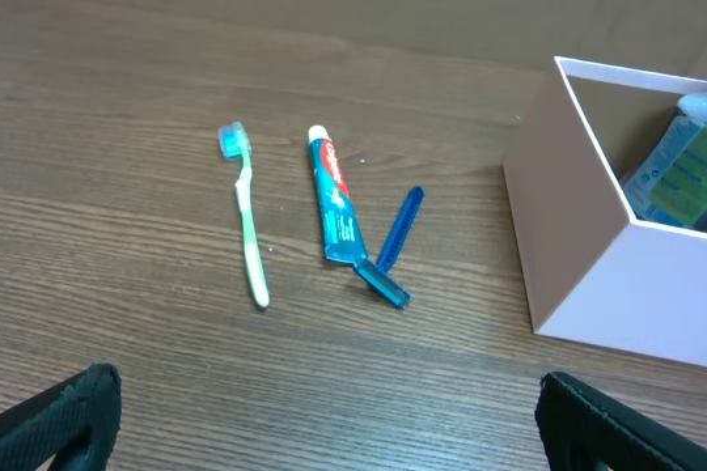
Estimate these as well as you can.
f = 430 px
Prompt: What's the fingertip-to-target distance if the target is the toothbrush? Use a full sentence.
Response: The toothbrush is located 31.0 centimeters from the end effector's fingertips.

